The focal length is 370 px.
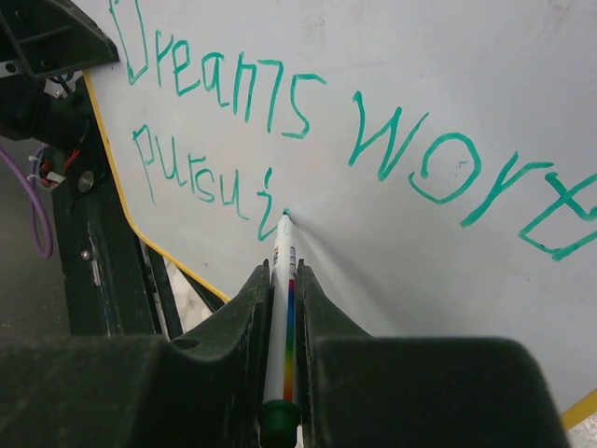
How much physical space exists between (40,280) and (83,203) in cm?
12.0

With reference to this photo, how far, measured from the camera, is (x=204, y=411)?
0.161 ft

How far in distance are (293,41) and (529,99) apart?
0.090 meters

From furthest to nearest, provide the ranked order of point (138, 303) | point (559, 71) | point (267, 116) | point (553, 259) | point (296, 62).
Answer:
point (138, 303) → point (267, 116) → point (296, 62) → point (553, 259) → point (559, 71)

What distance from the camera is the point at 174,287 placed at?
0.389m

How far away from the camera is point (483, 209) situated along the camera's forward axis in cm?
13.5

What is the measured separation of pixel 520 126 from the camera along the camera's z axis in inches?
4.53

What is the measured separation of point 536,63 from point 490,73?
0.041ft

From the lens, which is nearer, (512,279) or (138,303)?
(512,279)

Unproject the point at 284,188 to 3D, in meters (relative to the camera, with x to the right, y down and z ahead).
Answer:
(-0.009, -0.020, 0.196)

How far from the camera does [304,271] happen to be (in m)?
0.139

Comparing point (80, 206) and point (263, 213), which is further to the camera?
point (80, 206)

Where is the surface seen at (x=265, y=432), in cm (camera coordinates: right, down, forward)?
(-0.8, 4.6, 8.2)

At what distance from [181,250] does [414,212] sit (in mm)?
221

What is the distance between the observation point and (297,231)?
0.202 m

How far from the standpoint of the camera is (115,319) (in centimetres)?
41.5

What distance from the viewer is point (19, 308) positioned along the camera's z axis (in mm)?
496

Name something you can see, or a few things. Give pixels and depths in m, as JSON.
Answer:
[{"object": "yellow-framed white whiteboard", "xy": [449, 280], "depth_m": 0.161}, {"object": "slim white marker", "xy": [283, 313], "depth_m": 0.114}]
